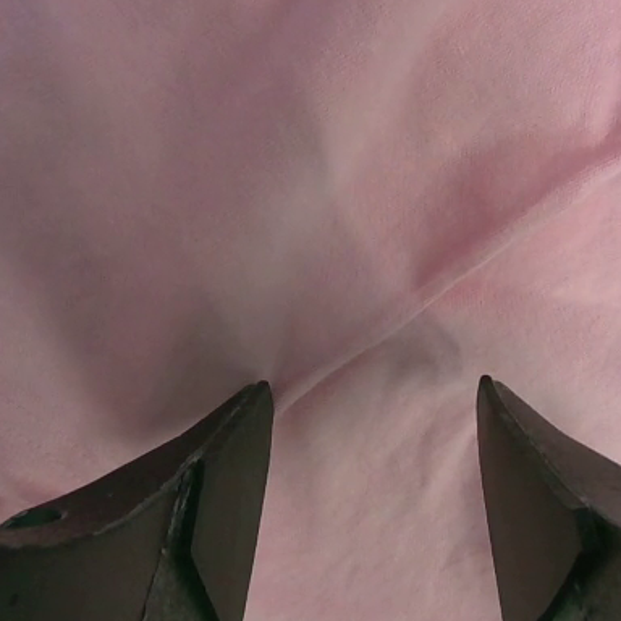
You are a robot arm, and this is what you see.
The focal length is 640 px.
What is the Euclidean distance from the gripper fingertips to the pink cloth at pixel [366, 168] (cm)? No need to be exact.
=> The straight-line distance between the gripper tips and the pink cloth at pixel [366, 168] is 5 cm.
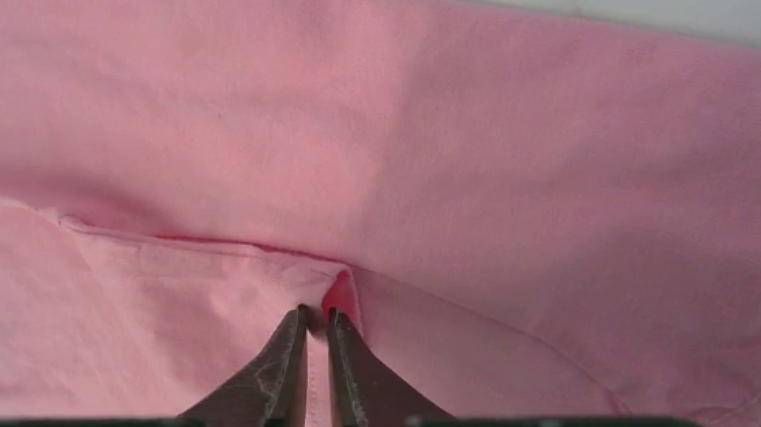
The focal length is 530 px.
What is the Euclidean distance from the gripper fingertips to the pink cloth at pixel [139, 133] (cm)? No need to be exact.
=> The straight-line distance between the gripper tips and the pink cloth at pixel [139, 133] is 10 cm.
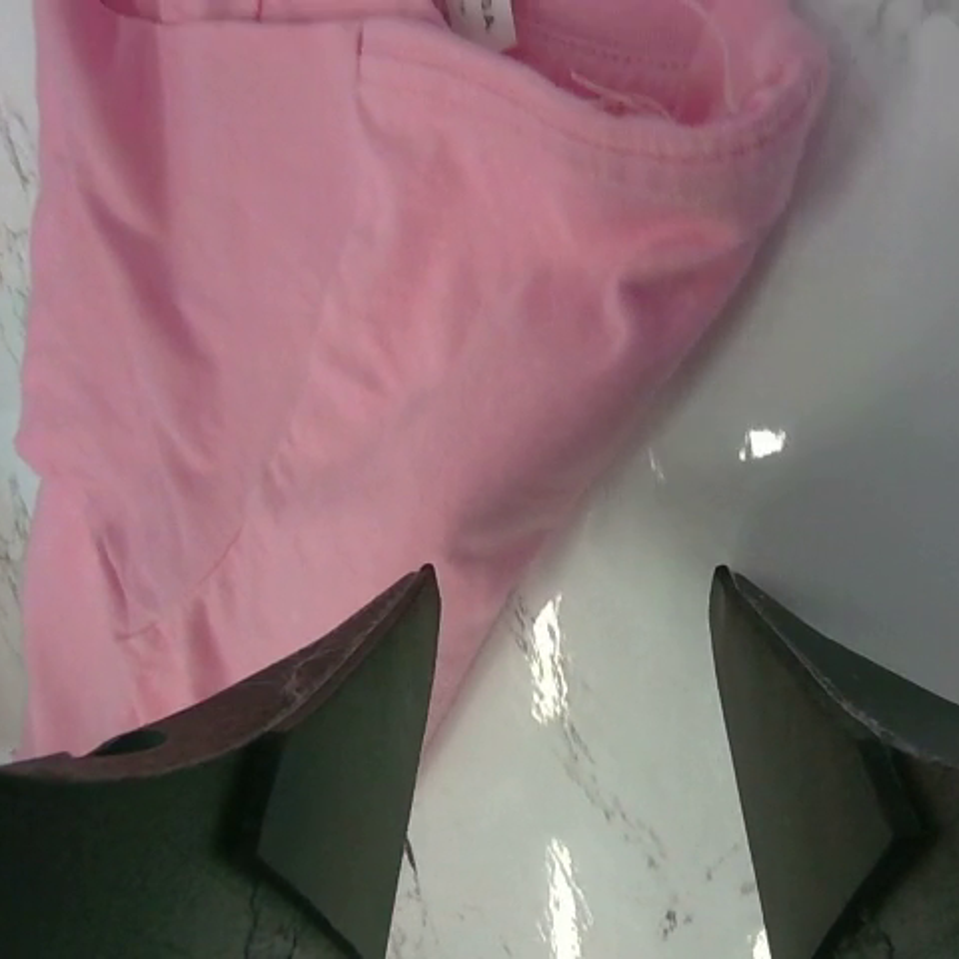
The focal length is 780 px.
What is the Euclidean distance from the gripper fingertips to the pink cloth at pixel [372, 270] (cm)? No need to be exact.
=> The straight-line distance between the gripper tips and the pink cloth at pixel [372, 270] is 9 cm.
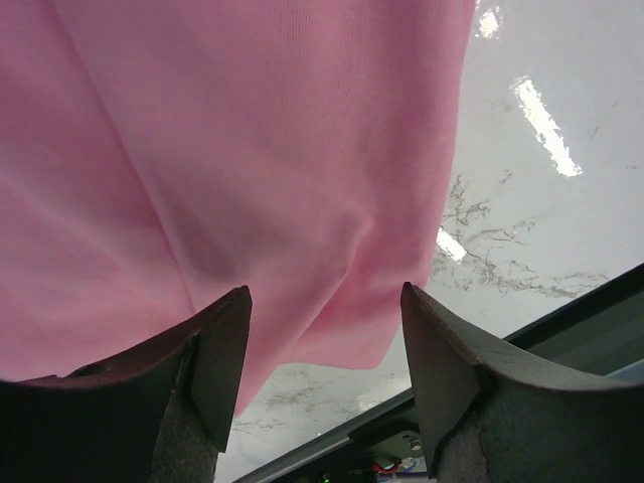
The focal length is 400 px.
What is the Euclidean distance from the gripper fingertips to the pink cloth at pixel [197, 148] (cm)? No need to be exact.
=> The straight-line distance between the gripper tips and the pink cloth at pixel [197, 148] is 7 cm.
